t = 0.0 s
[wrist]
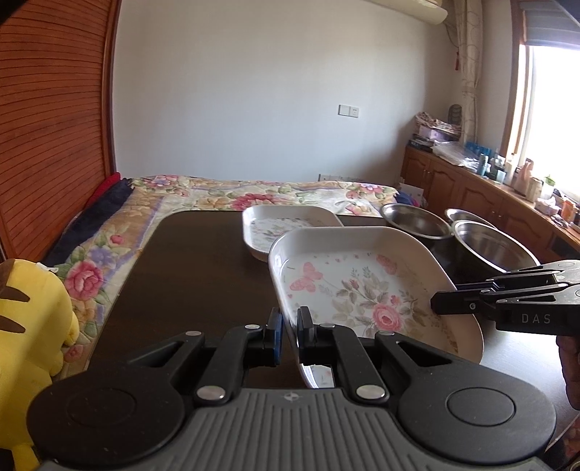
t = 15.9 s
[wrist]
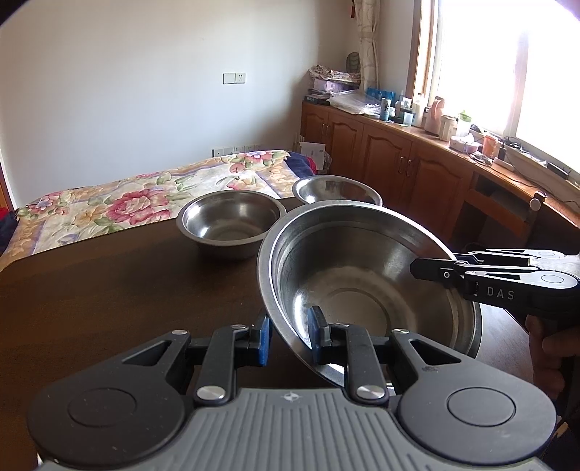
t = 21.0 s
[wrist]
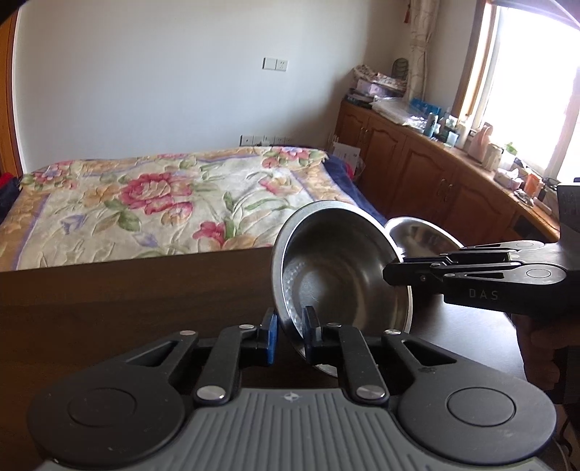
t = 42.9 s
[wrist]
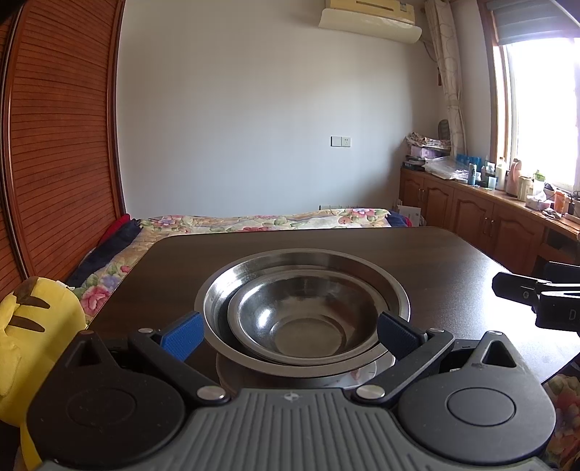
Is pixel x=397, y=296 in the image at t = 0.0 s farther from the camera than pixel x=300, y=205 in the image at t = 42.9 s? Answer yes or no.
No
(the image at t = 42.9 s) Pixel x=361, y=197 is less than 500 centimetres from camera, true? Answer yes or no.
Yes
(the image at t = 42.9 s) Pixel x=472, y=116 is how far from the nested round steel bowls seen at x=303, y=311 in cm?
203.0 centimetres
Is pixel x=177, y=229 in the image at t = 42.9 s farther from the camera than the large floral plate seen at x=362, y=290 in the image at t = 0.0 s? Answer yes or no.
Yes
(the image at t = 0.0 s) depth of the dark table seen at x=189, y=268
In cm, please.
28.9 centimetres
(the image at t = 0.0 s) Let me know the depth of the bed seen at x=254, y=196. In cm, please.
110.0 centimetres
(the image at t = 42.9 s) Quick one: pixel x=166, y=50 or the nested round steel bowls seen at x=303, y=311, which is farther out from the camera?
Pixel x=166, y=50
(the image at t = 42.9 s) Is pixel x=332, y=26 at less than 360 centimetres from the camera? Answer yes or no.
Yes
